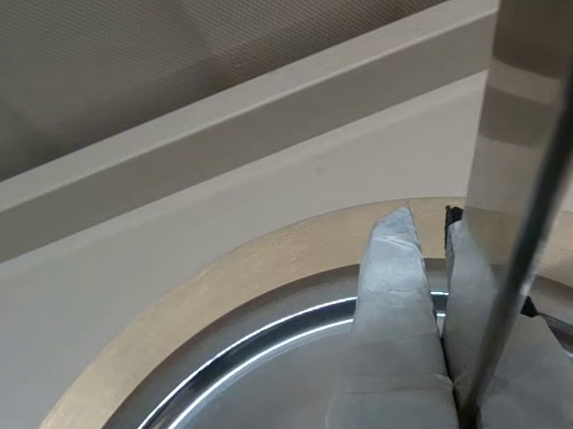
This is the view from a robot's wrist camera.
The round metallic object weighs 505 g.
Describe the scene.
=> Pale, wrapped gripper fingers reach over a round, shiny metallic object edged by a tan band. It sits against a pale surface with a raised edge, with a grey-brown textured area beyond. A tall, blurry metallic piece stands close to the camera on the right.
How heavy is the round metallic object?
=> It weighs 505 g.
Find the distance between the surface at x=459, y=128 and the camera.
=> ~23.0 cm
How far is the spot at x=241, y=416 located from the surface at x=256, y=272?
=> ~5.2 cm
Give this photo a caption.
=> Gripper over a shiny round object
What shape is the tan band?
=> A curved ring
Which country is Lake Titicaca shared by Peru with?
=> Bolivia
